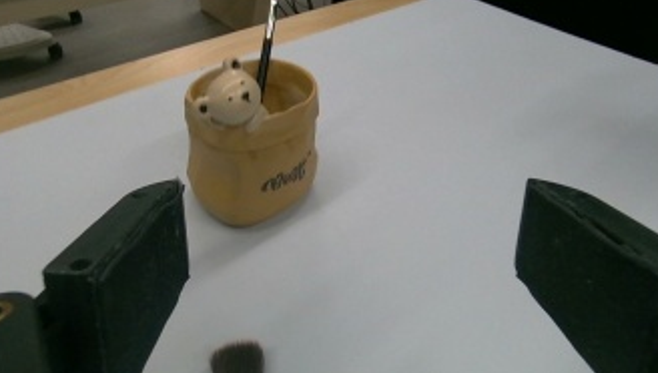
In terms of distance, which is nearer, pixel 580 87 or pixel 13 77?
pixel 580 87

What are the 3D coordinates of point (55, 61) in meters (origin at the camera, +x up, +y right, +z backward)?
(0.494, -1.078, -1.643)

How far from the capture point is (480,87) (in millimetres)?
422

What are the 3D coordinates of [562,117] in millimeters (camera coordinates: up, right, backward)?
(61, 205, -391)

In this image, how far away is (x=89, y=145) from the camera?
1.063ft

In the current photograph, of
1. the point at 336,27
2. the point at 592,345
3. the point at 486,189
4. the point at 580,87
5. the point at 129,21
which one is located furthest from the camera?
the point at 129,21

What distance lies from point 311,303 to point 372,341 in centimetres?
3.7

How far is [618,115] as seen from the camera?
397mm

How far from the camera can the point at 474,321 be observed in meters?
0.236

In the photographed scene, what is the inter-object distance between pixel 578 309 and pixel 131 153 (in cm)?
31.1

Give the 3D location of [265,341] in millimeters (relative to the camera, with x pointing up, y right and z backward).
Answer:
(-78, -32, -219)

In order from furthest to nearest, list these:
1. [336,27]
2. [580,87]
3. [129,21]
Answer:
[129,21] → [336,27] → [580,87]

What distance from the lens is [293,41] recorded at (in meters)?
0.476

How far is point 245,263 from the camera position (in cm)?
25.4

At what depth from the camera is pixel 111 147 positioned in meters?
0.324

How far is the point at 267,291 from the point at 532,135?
26.0cm

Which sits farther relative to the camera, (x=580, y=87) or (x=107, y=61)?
(x=107, y=61)

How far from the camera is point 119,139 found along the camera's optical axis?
13.05 inches

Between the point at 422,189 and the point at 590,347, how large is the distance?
23.3cm

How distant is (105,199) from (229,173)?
10.3cm

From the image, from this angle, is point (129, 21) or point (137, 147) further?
point (129, 21)

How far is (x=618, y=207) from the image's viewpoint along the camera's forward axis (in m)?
0.308

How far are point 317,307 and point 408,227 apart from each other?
0.273ft
